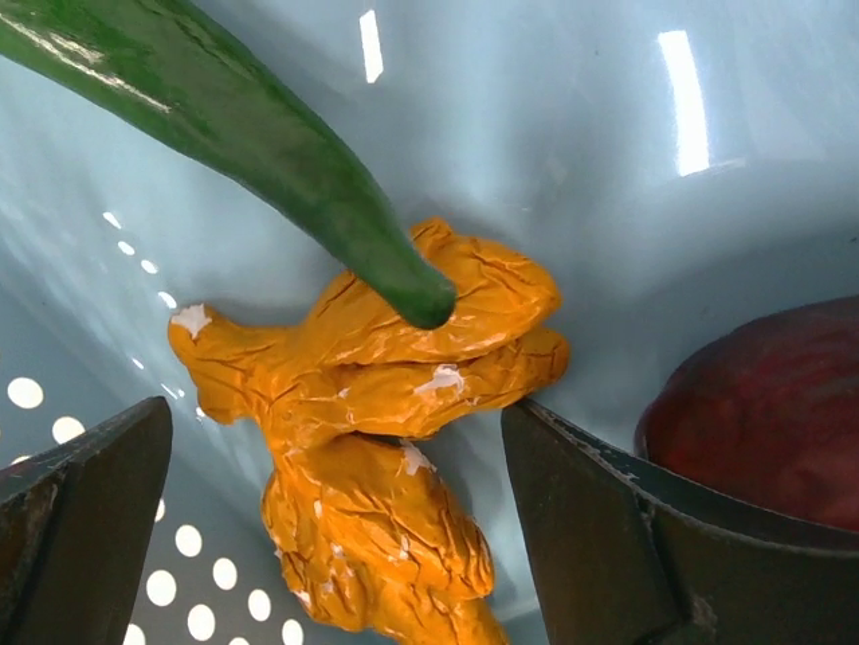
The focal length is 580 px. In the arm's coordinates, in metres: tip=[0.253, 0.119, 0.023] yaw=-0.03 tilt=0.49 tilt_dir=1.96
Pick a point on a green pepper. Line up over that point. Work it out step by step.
Green pepper: pixel (144, 57)
Going straight down, the gripper lands at: (336, 406)
Error right in the image ≈ -0.028 m
Error up in the image ≈ 0.081 m
Image right, in the arm's axes = (cos(yaw), sin(yaw)) = (cos(-0.03), sin(-0.03)) = (1.000, -0.030)
Image up, in the arm's axes = (-sin(yaw), cos(yaw)) = (0.030, 1.000)
Move = error right * image right + error up * image up = -0.028 * (1.000, -0.030) + 0.081 * (0.030, 1.000) = (-0.026, 0.082) m
New position = tip + move = (0.253, 0.119) + (-0.026, 0.082) = (0.227, 0.201) m
Distance to move = sqrt((-0.026)^2 + 0.082^2) = 0.086 m
Lined up before the move (within 0.02 m)? 0.086 >= 0.02, so no
